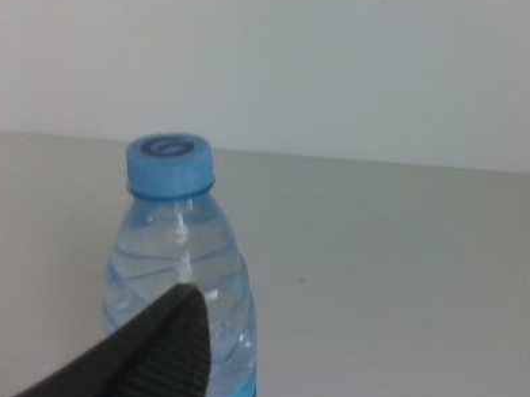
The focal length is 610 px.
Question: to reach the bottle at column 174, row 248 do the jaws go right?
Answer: No

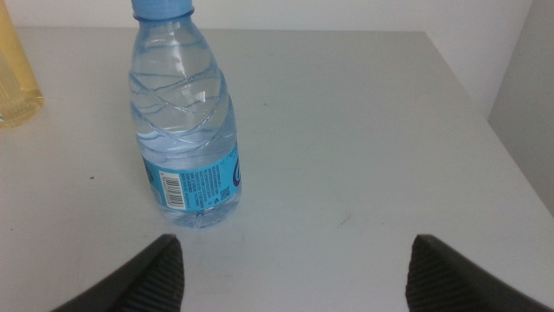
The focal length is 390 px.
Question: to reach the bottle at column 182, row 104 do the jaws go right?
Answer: No

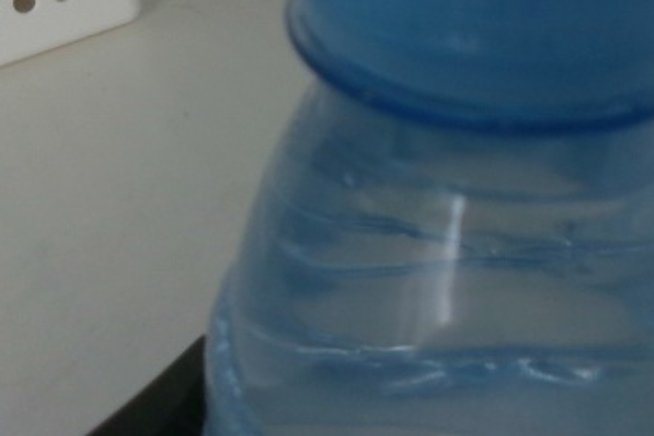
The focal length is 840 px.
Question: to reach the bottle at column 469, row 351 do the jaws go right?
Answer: Yes

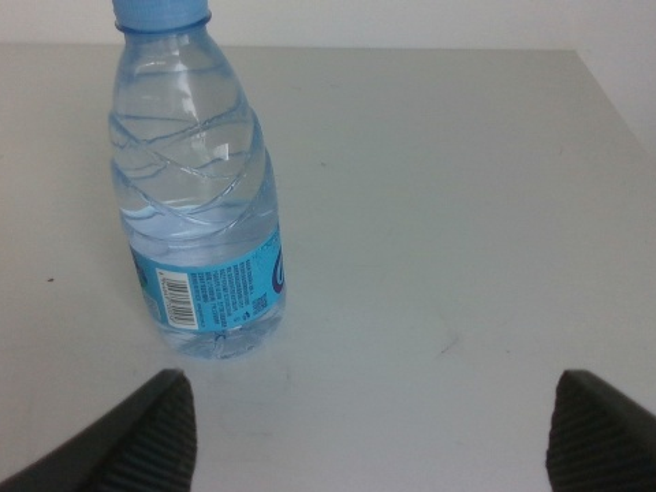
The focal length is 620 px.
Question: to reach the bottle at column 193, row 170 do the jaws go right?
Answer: No

